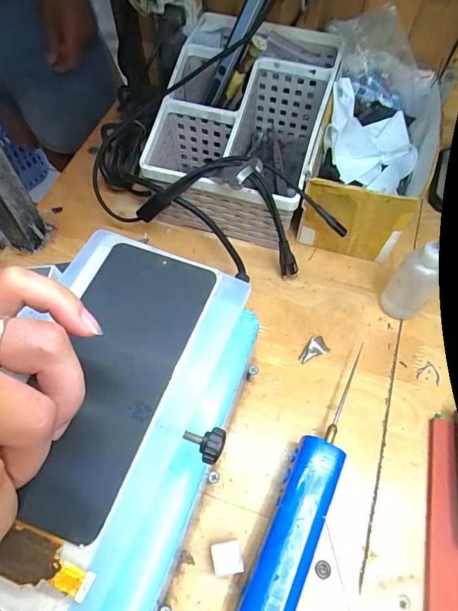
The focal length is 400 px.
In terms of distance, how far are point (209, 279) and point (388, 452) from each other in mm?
206

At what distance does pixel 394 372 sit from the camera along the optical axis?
0.35 meters

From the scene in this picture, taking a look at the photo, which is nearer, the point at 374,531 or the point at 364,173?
the point at 374,531

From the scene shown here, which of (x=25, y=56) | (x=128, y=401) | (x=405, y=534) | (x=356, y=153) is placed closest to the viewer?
(x=128, y=401)

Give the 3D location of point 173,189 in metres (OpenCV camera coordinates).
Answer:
(-0.048, -0.102, 0.358)

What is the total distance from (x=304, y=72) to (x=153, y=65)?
0.507 ft

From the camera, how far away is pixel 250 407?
0.34 meters

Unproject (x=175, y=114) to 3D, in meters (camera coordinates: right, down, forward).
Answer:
(-0.051, -0.181, 0.391)

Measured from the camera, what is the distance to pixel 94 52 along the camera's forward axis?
0.66 meters

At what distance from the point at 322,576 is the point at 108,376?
0.689 ft

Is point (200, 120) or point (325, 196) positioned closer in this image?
point (325, 196)

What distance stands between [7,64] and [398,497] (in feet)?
2.48

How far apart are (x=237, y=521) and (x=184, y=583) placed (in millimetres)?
53

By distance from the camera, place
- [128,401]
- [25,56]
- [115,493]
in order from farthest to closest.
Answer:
[25,56], [128,401], [115,493]

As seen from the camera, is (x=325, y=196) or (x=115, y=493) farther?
(x=325, y=196)

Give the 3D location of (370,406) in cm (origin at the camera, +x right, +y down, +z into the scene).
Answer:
(11.7, 8.4, 33.3)

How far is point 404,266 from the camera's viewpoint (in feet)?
1.09

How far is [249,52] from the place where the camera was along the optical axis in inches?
14.77

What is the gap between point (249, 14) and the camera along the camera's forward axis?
14.39 inches

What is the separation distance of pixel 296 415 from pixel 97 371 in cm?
18.3

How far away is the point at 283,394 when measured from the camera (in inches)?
13.51

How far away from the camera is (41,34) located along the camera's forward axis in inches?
23.45

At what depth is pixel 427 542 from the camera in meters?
0.28
